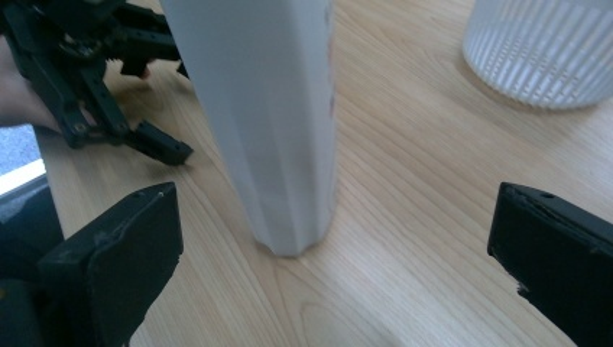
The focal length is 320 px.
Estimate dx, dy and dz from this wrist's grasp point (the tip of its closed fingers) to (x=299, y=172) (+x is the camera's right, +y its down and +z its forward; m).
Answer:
(-0.011, -0.007, 0.024)

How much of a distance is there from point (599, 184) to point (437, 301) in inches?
5.38

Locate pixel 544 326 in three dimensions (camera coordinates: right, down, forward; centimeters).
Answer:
(11.8, 7.6, 15.4)

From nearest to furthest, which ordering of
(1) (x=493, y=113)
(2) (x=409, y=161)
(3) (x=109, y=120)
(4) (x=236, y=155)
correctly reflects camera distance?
(4) (x=236, y=155)
(3) (x=109, y=120)
(2) (x=409, y=161)
(1) (x=493, y=113)

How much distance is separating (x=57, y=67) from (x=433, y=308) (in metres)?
0.258

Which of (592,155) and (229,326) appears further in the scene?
(592,155)

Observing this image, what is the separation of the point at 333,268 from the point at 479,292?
0.257 ft

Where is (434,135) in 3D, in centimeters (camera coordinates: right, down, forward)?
(9.6, -2.8, 23.5)

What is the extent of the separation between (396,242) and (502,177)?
8.8 cm

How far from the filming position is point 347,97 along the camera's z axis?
27.0 centimetres

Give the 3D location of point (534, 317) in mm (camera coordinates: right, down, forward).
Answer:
(115, 73, 157)

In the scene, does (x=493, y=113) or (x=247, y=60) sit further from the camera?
(x=493, y=113)

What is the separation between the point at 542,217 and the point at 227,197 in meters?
0.184

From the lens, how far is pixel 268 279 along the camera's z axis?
0.180 metres

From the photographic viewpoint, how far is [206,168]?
0.774 ft

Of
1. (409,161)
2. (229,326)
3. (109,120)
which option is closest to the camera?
(229,326)

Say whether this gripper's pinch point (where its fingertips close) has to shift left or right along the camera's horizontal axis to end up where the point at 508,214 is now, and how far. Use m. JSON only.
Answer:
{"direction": "right", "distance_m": 0.041}

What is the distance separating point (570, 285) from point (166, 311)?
18.0 cm

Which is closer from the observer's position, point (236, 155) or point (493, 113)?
point (236, 155)

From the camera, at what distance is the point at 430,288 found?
0.556 ft

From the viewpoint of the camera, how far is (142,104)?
11.37 inches

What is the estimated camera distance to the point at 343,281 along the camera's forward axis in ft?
0.576

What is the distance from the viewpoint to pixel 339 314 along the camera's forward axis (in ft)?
0.543

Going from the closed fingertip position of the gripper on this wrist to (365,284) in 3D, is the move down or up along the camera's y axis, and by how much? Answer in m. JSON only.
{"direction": "down", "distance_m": 0.055}

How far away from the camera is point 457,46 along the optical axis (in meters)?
0.302

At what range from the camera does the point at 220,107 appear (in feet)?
0.366

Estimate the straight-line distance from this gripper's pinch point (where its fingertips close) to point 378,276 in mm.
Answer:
87
